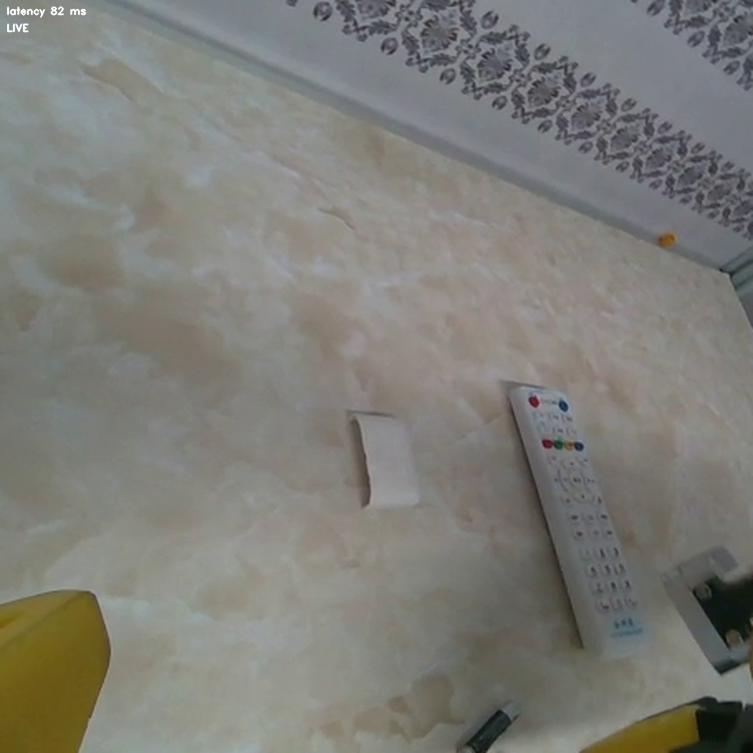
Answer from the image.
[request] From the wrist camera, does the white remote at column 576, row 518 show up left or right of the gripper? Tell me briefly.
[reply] Right, as far as I can tell.
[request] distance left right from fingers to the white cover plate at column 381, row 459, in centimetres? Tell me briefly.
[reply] Best guess: 2.7 centimeters to the left.
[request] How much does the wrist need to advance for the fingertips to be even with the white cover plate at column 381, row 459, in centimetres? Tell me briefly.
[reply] The white cover plate at column 381, row 459: 24.6 centimeters.
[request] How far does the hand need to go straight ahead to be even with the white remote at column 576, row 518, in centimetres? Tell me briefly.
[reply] Around 27.0 centimeters forward.
